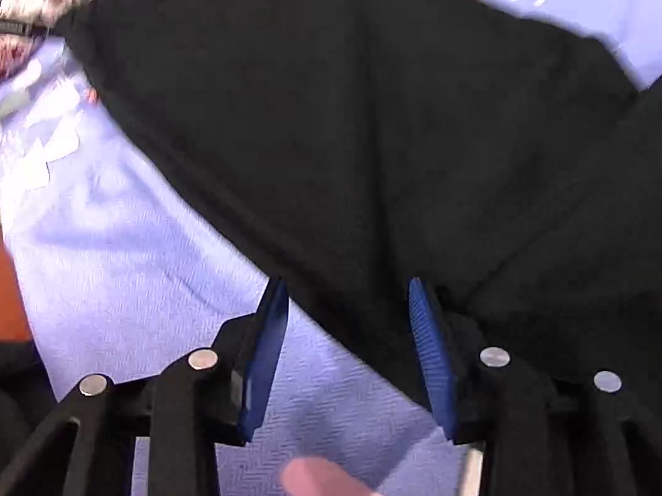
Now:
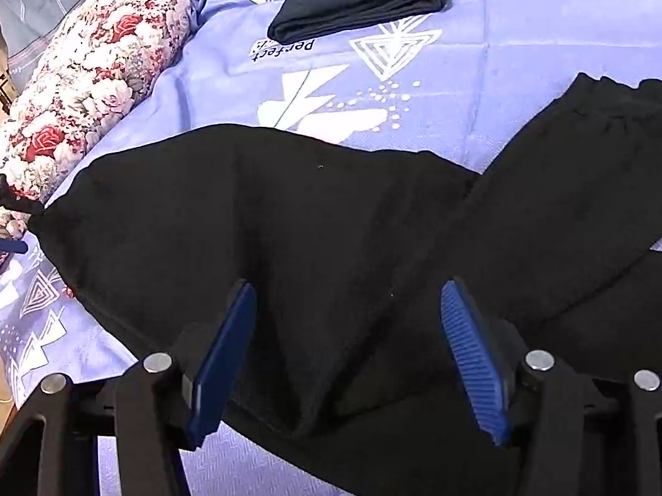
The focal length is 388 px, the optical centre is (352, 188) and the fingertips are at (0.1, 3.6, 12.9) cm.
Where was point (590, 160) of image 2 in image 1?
out of view
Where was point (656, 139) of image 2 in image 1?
out of view
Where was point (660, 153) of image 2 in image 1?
out of view
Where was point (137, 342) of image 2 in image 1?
[174, 166]
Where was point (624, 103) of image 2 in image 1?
out of view
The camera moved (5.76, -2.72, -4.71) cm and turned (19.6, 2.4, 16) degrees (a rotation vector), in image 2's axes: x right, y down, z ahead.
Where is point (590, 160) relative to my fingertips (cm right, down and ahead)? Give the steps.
Match in image 1: out of view, so can't triangulate
Estimated depth ≈ 20.2 cm
Right of the camera ≈ 14.4 cm
Down from the camera ≈ -1.7 cm
From the fingertips = (right, down, depth) − fingertips = (14.4, -1.7, 20.2) − (0.1, 3.6, 12.9) = (14.3, -5.3, 7.3) cm
Would closing now pinch that exact spot? no
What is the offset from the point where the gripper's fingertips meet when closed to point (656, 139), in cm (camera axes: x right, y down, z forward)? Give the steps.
Match in image 1: out of view, so can't triangulate
Estimated depth ≈ 18.6 cm
Right of the camera ≈ 19.1 cm
Down from the camera ≈ -3.1 cm
From the fingertips = (right, down, depth) − fingertips = (19.1, -3.1, 18.6) − (0.1, 3.6, 12.9) = (19.0, -6.7, 5.7) cm
Would closing now pinch that exact spot? no
